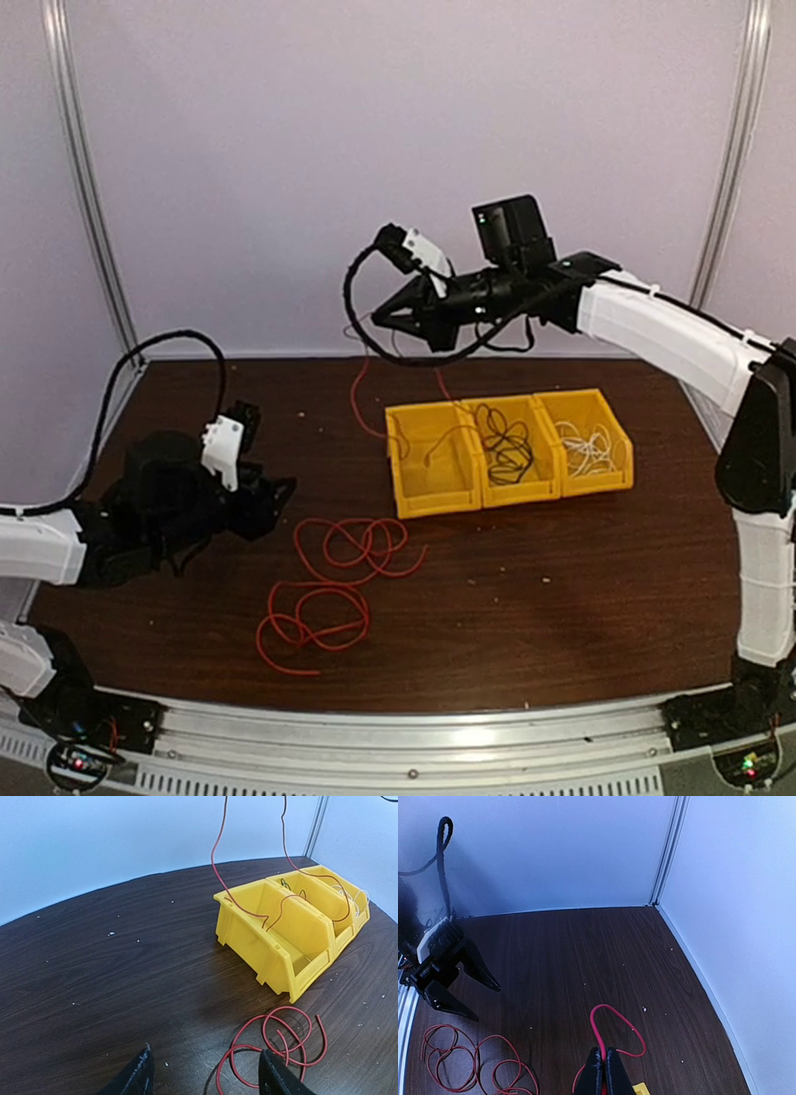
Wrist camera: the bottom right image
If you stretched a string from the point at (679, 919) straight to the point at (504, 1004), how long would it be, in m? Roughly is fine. 0.55 m
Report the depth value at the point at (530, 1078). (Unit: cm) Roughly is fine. 30 cm
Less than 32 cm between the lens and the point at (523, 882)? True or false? false
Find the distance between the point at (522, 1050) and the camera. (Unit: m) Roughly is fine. 0.34 m
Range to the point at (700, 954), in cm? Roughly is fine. 55 cm
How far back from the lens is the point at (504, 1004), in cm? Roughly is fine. 40 cm
